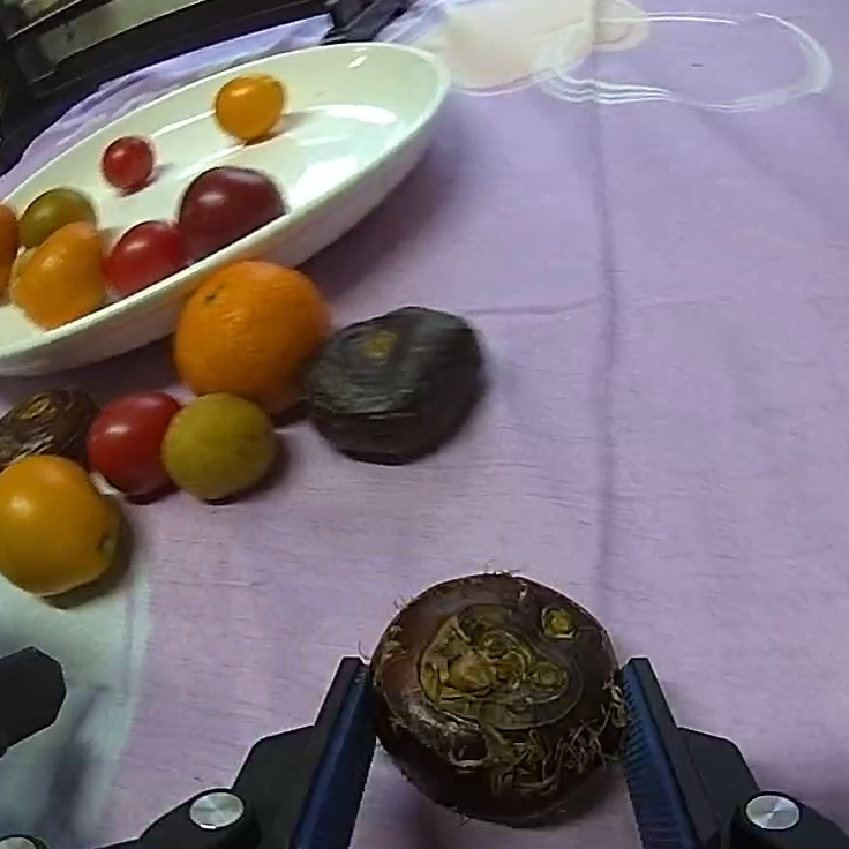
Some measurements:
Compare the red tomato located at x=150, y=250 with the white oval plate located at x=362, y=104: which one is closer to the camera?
the red tomato
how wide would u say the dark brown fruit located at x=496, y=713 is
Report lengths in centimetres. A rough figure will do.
approx. 4 centimeters
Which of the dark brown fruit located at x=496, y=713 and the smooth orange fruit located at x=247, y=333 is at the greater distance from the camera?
the smooth orange fruit
